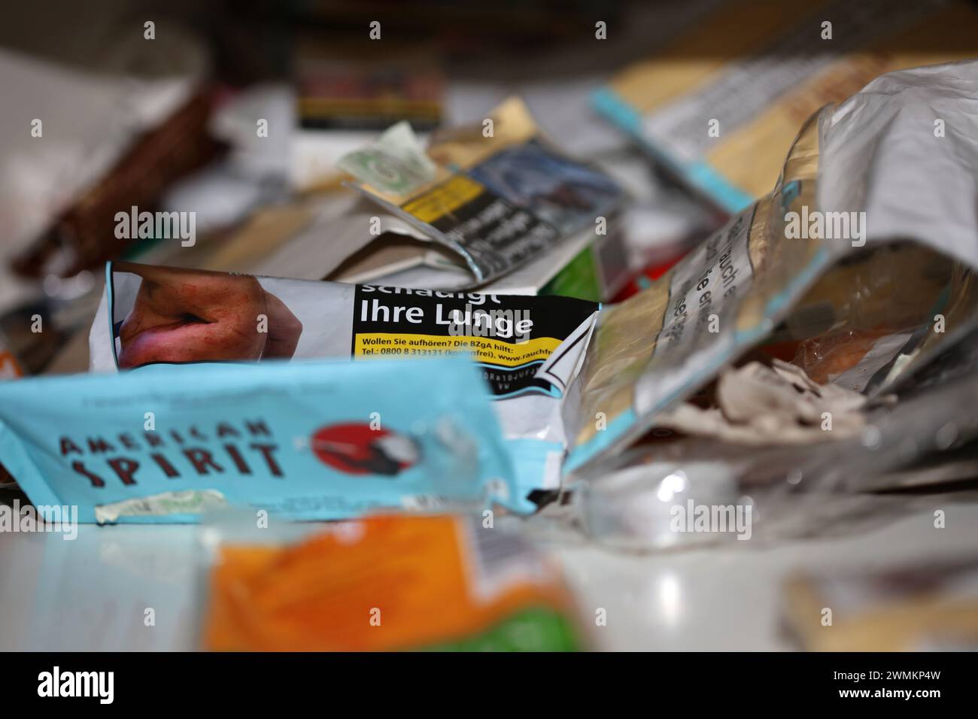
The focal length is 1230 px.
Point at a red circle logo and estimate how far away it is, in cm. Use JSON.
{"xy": [364, 449], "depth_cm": 31.7}
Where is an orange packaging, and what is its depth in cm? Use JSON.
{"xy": [388, 592], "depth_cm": 31.1}
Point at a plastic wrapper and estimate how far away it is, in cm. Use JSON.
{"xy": [356, 329], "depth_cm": 34.1}
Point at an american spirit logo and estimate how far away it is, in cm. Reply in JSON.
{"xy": [173, 453], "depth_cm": 32.1}
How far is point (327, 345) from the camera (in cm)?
33.9
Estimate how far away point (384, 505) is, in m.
0.330
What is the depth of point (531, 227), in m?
0.396
